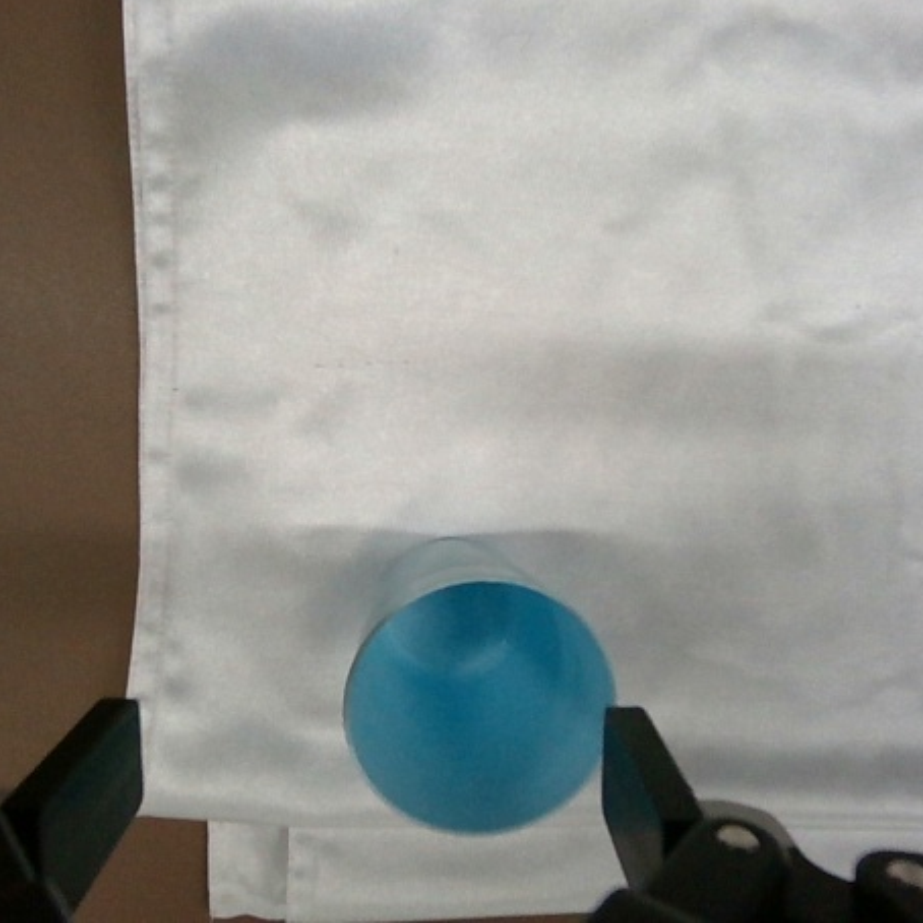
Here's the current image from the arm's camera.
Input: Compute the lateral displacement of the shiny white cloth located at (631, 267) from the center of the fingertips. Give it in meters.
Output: 0.09 to the right
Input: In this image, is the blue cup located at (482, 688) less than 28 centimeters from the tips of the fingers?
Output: yes
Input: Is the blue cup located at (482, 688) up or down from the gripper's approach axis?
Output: down
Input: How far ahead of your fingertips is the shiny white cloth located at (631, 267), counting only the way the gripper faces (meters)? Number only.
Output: 0.13
